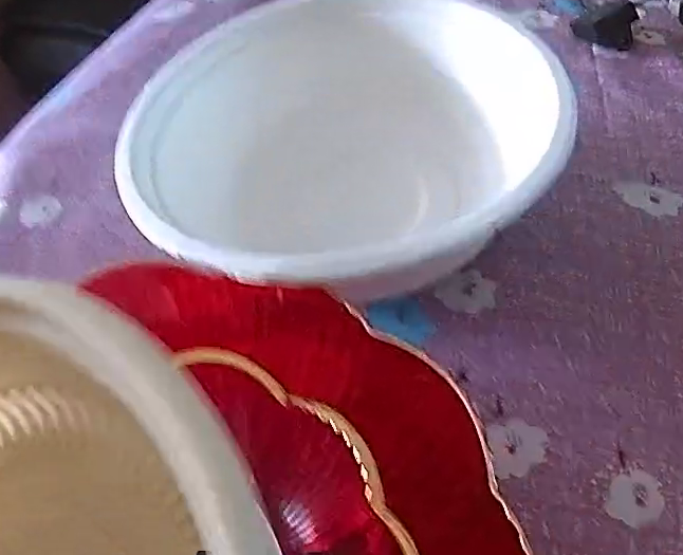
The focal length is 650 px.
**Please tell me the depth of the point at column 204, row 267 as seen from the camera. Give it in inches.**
Approximately 7.0 in.

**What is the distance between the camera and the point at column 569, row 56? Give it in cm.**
Approximately 30.4 cm.

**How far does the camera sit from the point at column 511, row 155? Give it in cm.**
Approximately 21.1 cm.

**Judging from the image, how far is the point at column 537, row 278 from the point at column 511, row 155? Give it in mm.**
Approximately 43 mm.

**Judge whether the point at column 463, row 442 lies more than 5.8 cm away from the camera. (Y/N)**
Y.

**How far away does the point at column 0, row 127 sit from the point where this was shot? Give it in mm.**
Approximately 1208 mm.

